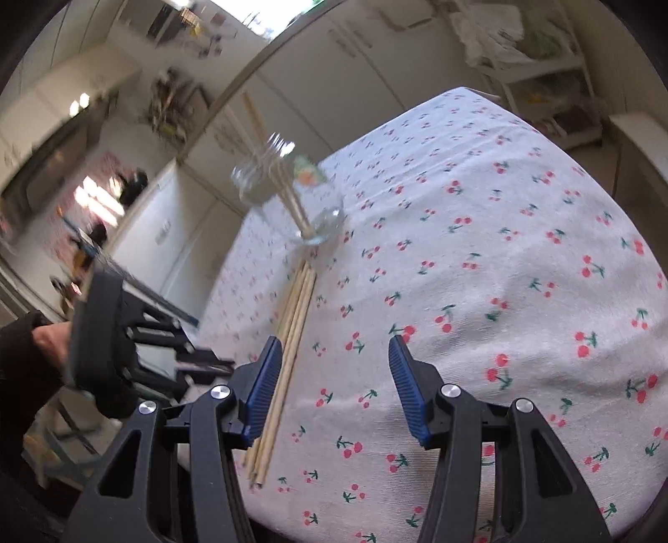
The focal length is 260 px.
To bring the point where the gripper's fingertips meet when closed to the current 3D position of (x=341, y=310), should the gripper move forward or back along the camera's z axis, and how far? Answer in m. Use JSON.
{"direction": "forward", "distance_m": 0.069}

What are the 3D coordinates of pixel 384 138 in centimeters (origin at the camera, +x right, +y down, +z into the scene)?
(6.9, -20.3, 32.6)

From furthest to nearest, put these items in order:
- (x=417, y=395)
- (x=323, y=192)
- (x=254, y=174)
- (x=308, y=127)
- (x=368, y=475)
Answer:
(x=308, y=127), (x=323, y=192), (x=254, y=174), (x=368, y=475), (x=417, y=395)

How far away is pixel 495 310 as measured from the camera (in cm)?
11.7

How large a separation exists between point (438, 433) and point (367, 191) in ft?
0.85

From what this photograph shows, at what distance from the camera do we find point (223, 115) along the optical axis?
90.4cm

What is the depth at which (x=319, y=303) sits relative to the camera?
0.22m

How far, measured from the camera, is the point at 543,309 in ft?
0.32

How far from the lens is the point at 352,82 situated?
735mm

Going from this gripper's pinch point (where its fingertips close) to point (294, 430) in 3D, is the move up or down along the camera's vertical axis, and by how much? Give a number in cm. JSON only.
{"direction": "down", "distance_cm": 6.8}

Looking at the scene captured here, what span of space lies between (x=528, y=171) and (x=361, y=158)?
243 mm

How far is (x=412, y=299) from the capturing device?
15.9cm

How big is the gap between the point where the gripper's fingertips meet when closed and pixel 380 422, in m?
0.05

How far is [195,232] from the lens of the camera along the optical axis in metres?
1.21

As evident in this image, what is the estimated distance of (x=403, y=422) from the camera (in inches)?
4.58

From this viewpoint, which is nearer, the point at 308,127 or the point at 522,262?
the point at 522,262

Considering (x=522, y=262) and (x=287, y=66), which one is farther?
(x=287, y=66)

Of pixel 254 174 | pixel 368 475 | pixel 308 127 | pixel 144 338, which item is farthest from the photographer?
pixel 308 127

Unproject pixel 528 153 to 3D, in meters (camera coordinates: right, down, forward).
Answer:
(0.156, -0.103, 0.147)

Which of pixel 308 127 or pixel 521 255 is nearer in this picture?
pixel 521 255

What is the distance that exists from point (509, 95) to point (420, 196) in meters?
0.64

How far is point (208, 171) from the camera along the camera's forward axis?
1197mm

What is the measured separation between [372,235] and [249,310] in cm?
16.9

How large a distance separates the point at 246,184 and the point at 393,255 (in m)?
0.15

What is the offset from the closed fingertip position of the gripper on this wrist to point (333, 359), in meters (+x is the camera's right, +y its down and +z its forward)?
(-0.003, 0.019, 0.045)

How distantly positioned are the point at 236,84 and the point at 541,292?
117.2cm

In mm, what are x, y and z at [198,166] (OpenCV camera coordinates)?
(-756, -629, 1173)
